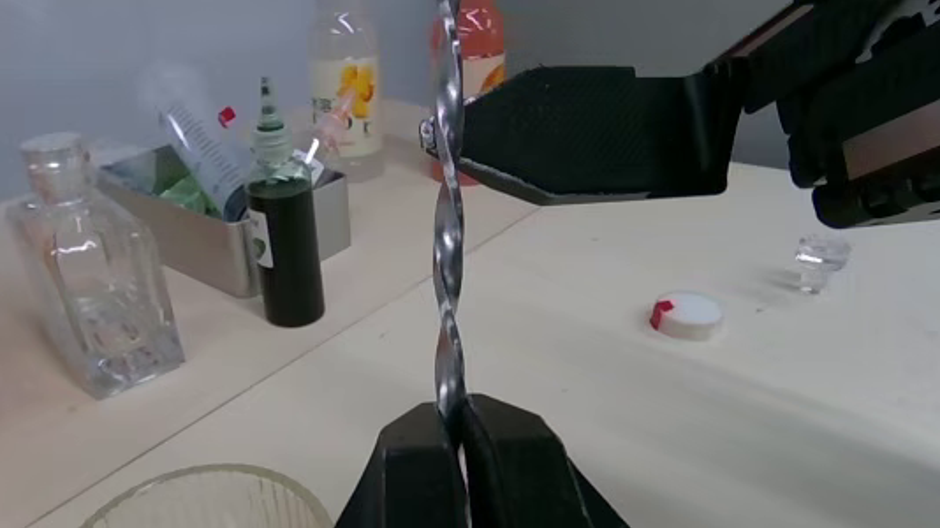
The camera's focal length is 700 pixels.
Question: Treating the image as a 2D array with row 0 at the bottom, is the cap at x=690, y=315 in a lower-numbered row than the juice bottle at x=479, y=16?
[A] yes
[B] no
Answer: A

Question: If you edit the photo so the juice bottle at x=479, y=16 and the cap at x=690, y=315 trade places, would the juice bottle at x=479, y=16 then be on the left or right of the cap at x=690, y=315?
[A] right
[B] left
Answer: A

Question: Starting at the juice bottle at x=479, y=16 and applying the offset to the cap at x=690, y=315 twice, on which side of the cap at x=690, y=315 do you land, right or left?
[A] right
[B] left
Answer: A

